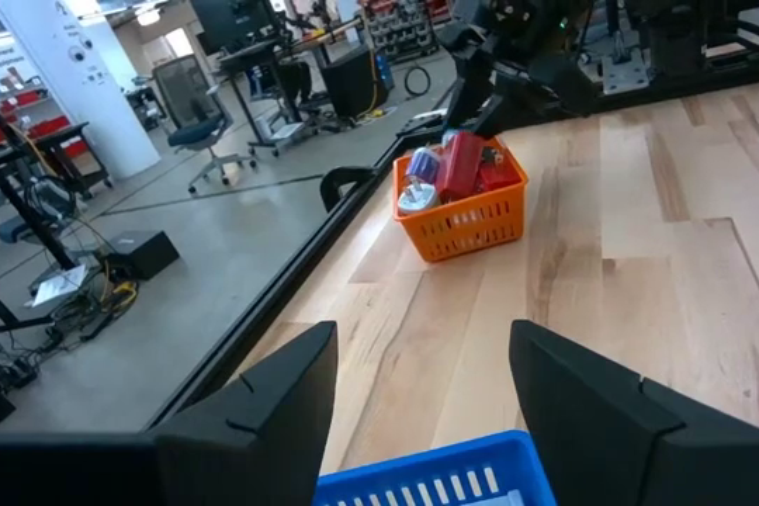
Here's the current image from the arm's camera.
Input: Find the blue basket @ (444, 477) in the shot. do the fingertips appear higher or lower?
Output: higher
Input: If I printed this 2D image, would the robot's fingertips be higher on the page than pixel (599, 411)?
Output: yes
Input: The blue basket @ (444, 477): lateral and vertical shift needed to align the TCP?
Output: 0.6 inches to the right and 3.7 inches down
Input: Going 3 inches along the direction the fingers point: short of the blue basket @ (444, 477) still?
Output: no
